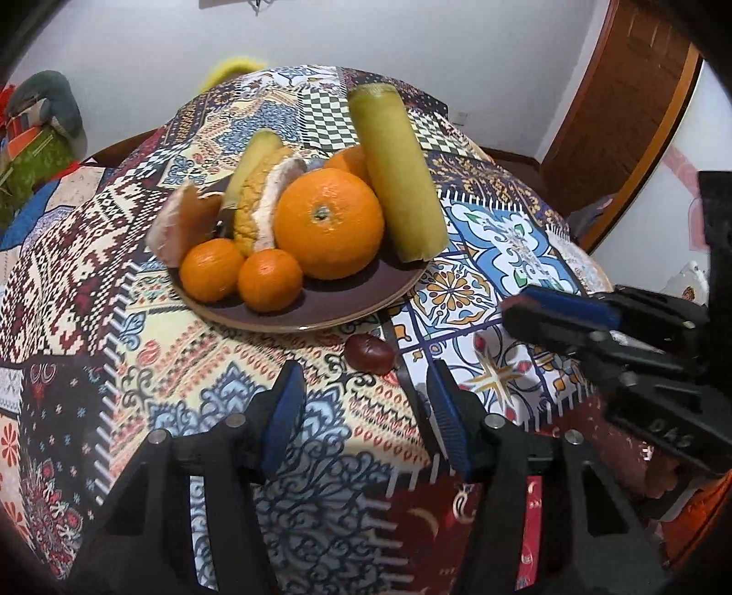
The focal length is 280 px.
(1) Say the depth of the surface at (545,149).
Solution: 165.5 centimetres
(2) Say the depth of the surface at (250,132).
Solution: 30.1 centimetres
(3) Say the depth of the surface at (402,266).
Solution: 17.4 centimetres
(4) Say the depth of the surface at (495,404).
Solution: 13.4 centimetres
